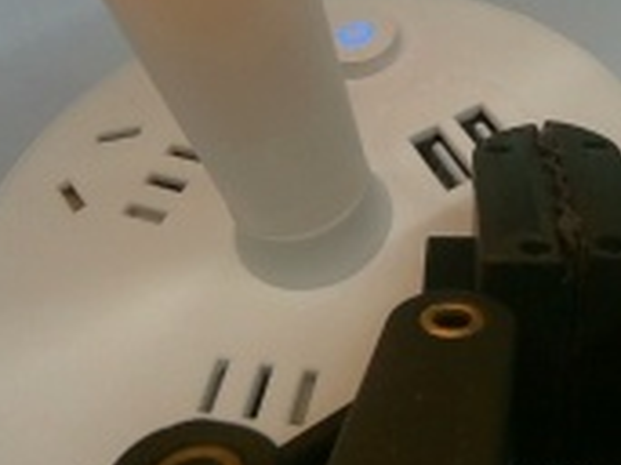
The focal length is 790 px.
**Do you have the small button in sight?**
yes

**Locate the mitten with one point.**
not visible

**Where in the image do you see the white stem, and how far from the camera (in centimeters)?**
(194, 5), 8cm

